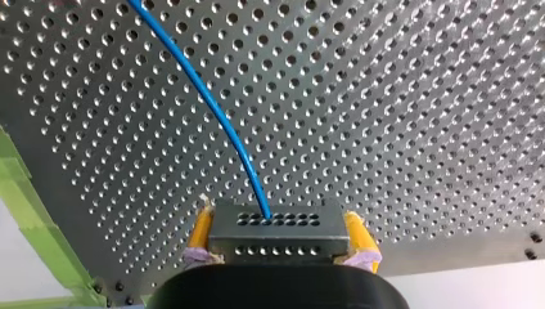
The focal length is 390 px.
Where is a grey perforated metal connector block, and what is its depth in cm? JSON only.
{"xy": [303, 234], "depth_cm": 11.1}
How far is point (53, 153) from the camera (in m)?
0.37
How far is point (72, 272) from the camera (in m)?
0.47
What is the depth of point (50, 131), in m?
0.35
